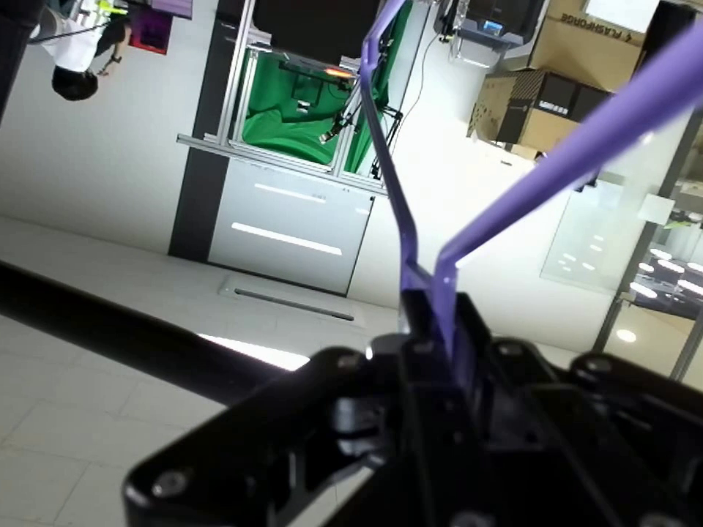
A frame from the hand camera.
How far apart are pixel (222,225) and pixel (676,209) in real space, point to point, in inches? 142.0 in
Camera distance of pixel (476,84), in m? 3.967 m
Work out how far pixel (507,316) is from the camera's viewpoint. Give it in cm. 463.8 cm
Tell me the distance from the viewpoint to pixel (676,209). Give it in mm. 4300 mm
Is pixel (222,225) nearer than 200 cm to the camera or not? no
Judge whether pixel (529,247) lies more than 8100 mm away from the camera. no
